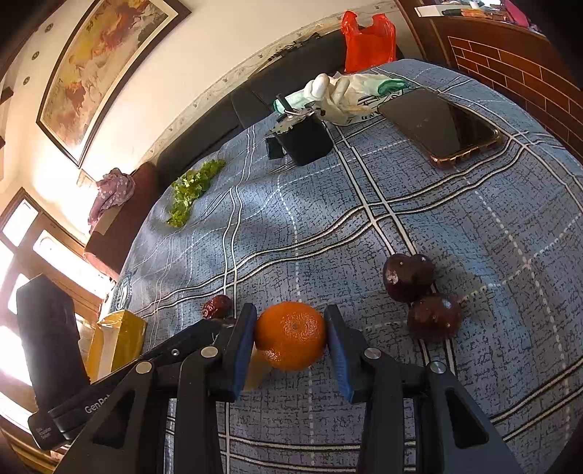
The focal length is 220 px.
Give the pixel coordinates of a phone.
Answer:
(439, 125)

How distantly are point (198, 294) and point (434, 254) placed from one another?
0.224 m

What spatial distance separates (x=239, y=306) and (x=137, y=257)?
17.20 inches

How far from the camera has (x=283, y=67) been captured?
0.965 meters

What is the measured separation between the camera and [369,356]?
0.075 m

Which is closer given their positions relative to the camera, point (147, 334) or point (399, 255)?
point (399, 255)

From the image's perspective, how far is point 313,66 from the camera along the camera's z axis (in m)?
0.931

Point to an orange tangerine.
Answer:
[290, 334]

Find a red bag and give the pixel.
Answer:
[368,40]

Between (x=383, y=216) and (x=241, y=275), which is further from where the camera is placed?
(x=241, y=275)

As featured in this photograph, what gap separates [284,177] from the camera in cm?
22.6

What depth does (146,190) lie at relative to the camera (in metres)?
1.422

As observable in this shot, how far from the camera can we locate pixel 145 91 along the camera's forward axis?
1101mm

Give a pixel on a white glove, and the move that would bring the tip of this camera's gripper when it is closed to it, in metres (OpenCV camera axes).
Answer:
[343, 95], offset (0.066, -0.226, 0.088)

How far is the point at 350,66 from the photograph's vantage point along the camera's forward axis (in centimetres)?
71.2

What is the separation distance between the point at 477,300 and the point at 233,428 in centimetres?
17.6

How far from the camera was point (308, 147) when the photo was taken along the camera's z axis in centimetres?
23.4

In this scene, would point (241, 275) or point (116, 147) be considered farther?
point (116, 147)

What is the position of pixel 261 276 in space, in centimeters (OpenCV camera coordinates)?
(-2.2, 2.1, 18.6)

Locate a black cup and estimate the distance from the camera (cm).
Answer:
[304,140], 22.8 cm

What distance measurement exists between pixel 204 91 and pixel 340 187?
159.8 centimetres

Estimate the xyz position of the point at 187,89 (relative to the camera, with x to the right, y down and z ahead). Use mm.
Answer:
(-724, -1157, 1164)
